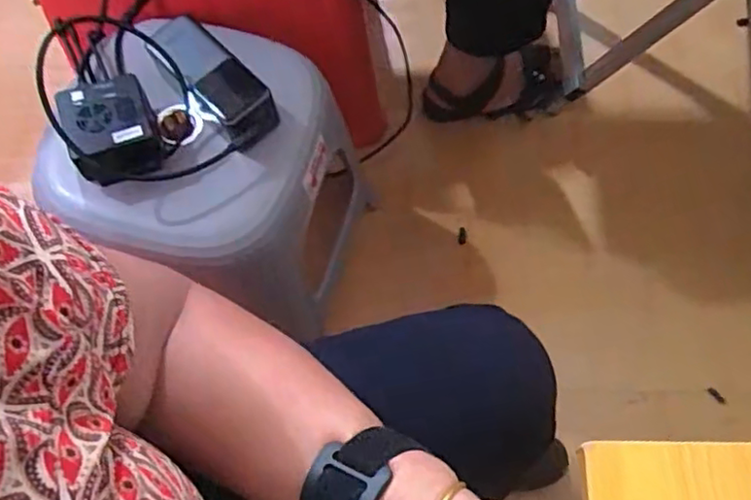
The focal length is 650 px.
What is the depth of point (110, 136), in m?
0.57
